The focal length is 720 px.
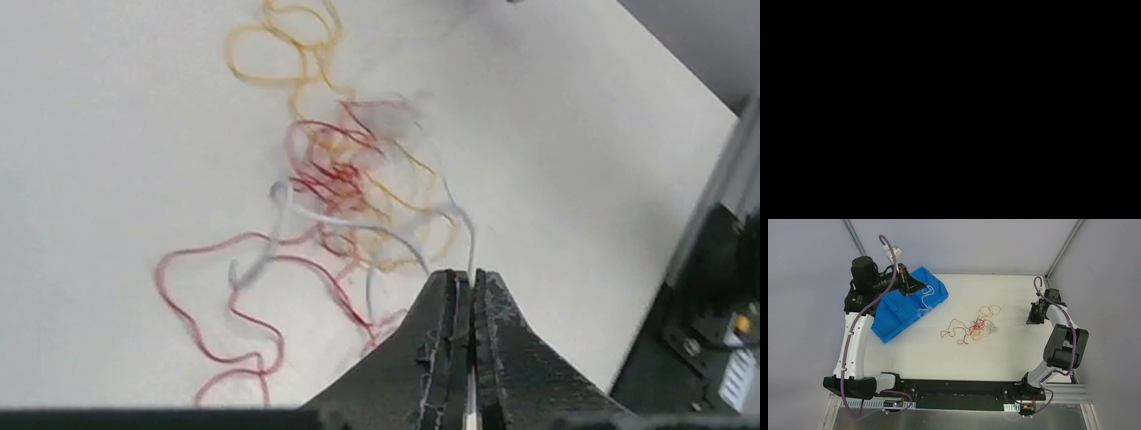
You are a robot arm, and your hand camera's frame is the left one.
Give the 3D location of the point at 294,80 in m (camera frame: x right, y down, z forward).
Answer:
(-0.069, -0.112, 0.604)

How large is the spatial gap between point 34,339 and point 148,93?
0.192 m

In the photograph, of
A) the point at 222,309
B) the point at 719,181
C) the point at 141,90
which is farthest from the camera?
the point at 719,181

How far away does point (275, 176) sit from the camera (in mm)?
565

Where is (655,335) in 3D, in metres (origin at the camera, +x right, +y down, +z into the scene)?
(0.256, 0.113, 0.637)

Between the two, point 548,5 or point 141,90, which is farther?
point 548,5

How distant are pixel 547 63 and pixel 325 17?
0.235 meters

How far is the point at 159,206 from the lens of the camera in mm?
525

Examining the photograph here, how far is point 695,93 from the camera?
2.602 feet

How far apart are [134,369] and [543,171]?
0.387 metres

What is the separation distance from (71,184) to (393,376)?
0.471 meters

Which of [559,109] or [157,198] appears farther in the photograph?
[559,109]

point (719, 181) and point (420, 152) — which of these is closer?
point (420, 152)

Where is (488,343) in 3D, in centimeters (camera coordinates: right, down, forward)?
(1.5, 1.8, 10.0)

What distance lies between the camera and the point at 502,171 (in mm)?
646

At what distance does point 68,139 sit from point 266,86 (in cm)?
15.0

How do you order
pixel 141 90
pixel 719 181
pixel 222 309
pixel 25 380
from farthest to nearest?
pixel 719 181 > pixel 141 90 > pixel 222 309 > pixel 25 380

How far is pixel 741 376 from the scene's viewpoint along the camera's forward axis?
65.7 centimetres

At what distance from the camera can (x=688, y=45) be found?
84.2cm

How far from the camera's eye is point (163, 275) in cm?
50.7

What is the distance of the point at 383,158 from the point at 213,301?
18.3 centimetres

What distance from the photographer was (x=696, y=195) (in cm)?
72.9

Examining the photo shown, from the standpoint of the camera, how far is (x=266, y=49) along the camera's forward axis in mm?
605
